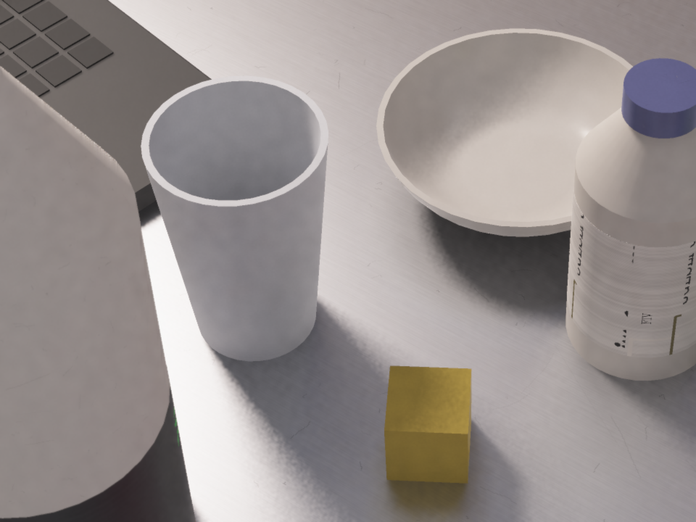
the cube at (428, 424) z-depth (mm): 723
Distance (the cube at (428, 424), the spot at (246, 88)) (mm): 154
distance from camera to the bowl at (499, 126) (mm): 874
